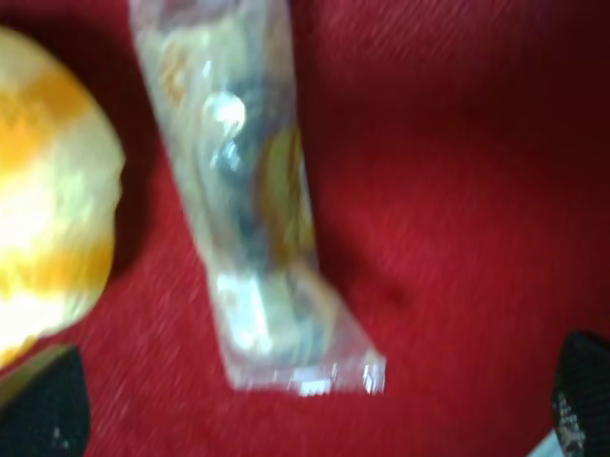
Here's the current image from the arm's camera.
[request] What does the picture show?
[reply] A narrow, clear plastic packet lies on a red surface beside a yellow and white object.
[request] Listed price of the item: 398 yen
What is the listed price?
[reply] 398 yen
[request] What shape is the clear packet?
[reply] Long and narrow
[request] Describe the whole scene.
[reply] A long, transparent wrapper with pale, dark and yellowish contents rests on a deep red surface. A rounded yellow and white object is partly visible at the left edge. Dark gripper tips show in the two lower corners, and the image is somewhat blurry.
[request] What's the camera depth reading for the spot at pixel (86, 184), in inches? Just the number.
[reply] 6.2
